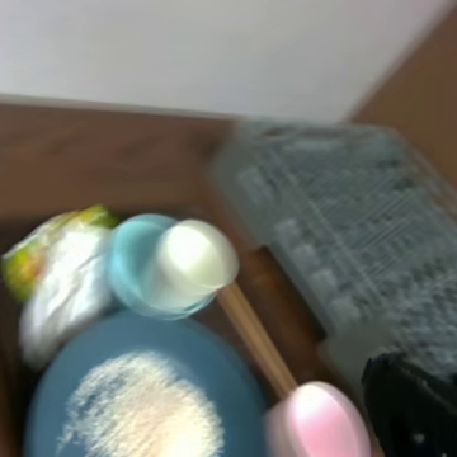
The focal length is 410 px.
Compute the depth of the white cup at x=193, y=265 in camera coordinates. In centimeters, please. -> roughly 41.3 cm
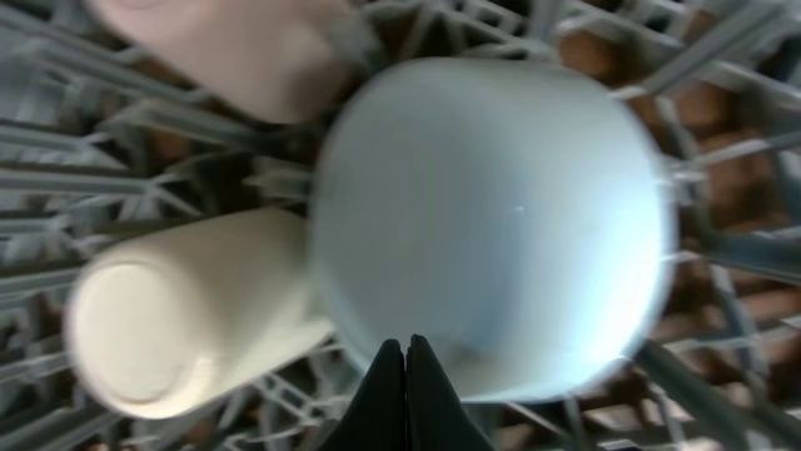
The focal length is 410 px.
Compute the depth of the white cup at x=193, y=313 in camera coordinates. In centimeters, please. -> roughly 11.8 cm
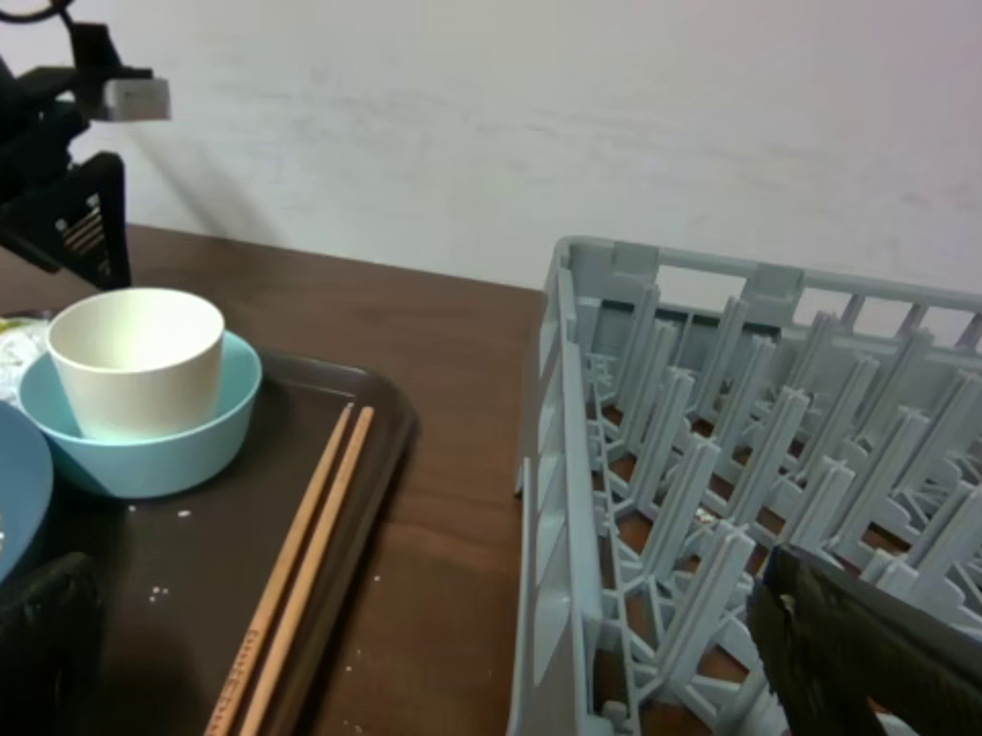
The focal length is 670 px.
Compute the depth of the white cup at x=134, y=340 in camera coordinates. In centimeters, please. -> roughly 32.9 cm
